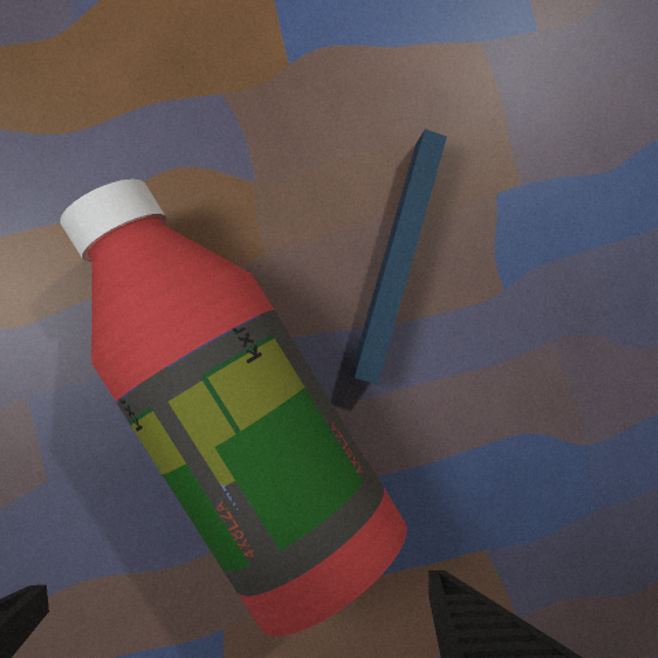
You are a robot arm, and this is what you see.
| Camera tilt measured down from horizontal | 85 deg |
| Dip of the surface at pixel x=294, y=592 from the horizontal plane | 18 deg |
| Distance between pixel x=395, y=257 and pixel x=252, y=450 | 9 centimetres |
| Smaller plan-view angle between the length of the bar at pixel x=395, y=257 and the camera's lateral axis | 74 deg |
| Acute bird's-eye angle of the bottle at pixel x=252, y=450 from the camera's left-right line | 58 deg |
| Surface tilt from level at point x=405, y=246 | 0 deg |
